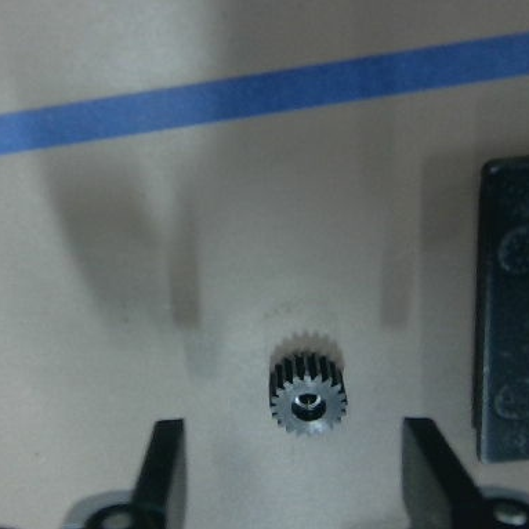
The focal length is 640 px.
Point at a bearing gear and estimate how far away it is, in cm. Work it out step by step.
Pixel: (308, 390)
Edge pixels: (308, 352), (308, 434)
Size in pixels = 434 − 352 = 82 px
Real size ≈ 2.3 cm
Depth = focal length × real size ÷ size in pixels = 640 × 2.3 ÷ 82 = 18.0 cm
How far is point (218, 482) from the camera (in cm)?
20.1
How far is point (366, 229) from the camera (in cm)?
16.7
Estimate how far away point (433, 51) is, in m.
0.149
